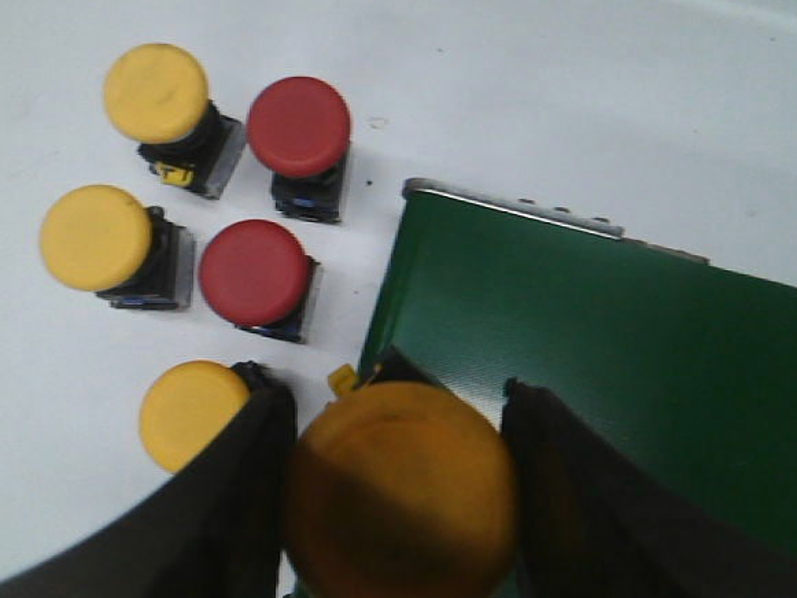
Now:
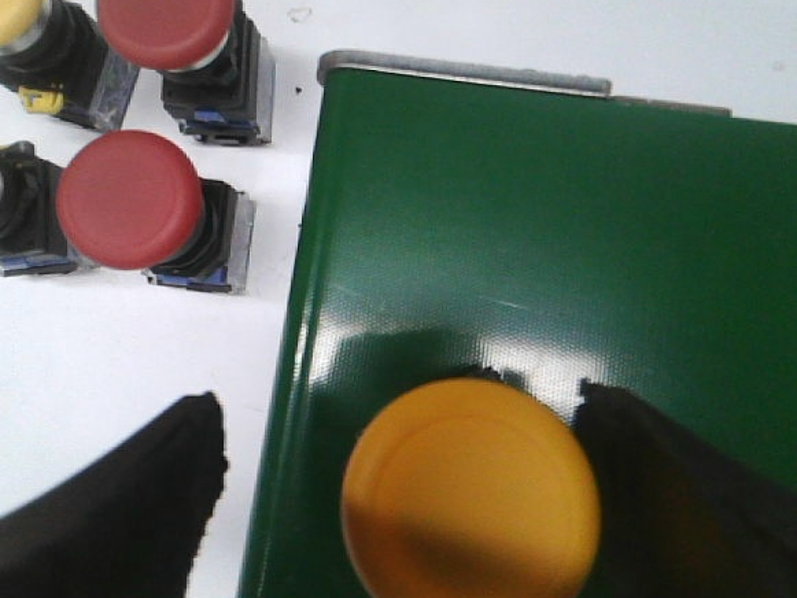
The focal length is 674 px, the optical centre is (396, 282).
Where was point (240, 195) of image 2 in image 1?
[317, 265]
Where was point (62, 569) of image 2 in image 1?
on the gripper
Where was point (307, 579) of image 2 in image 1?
hidden
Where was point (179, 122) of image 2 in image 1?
[276, 202]
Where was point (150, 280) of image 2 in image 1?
[236, 324]
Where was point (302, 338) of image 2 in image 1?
hidden
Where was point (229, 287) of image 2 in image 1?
[299, 337]
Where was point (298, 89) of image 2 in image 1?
[369, 182]
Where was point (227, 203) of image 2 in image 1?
[308, 272]
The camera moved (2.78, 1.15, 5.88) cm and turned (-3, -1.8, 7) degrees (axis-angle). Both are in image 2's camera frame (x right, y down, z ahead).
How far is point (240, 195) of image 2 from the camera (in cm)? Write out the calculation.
Match in image 1: (317, 265)
Lens distortion: small
Without the rotation = (317, 265) rotated by (3, 1.8, -7) degrees = (335, 238)
Disparity in x = 335 − 240 = 95 px
Pixels from centre = 335 − 396 = -61 px
Depth = (focal length × move right − pixels from centre × move ahead) ÷ disparity = (674 × 2.78 − (-61) × 5.88) ÷ 95 = (1873.72 − (-358.68)) ÷ 95 = 2232.4 ÷ 95 = 23.5 cm
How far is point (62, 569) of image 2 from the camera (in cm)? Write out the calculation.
Match in image 1: it moves with the camera, so can't triangulate
Depth by eye ≈ 6.5 cm
